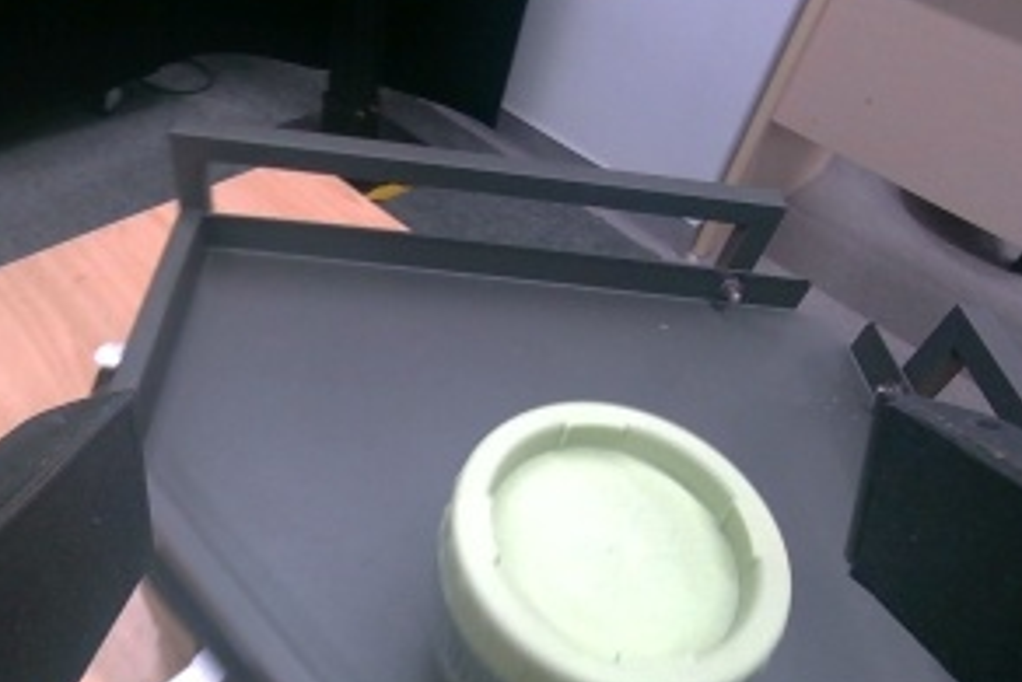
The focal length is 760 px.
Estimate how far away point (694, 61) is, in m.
1.449
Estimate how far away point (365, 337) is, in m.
0.309
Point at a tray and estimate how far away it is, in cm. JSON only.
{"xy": [341, 351], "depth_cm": 30.2}
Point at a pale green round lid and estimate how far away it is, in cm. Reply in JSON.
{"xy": [614, 550], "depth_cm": 18.1}
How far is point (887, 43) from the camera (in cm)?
121.2
